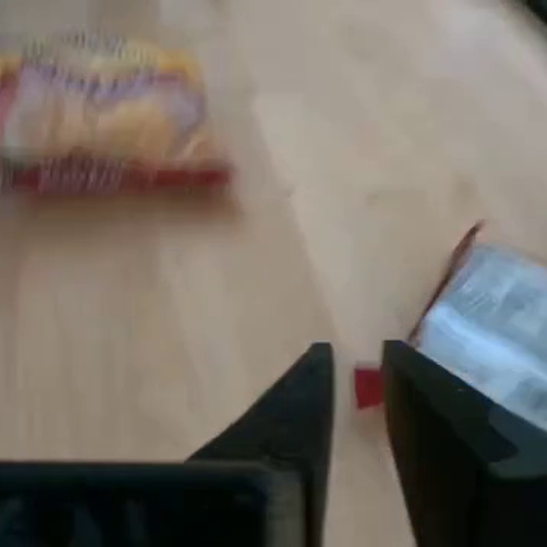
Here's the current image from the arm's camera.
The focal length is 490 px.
From the hand camera's perspective, the red Maruchan ramen packet at x=78, y=113 is offset from the gripper centerline by 4.6 cm up.
From the hand's current position, the red Maruchan ramen packet at x=78, y=113 is to the left.
Projected onto the approach axis, the distance from the fingertips to the red Maruchan ramen packet at x=78, y=113 comes to 15.1 cm.
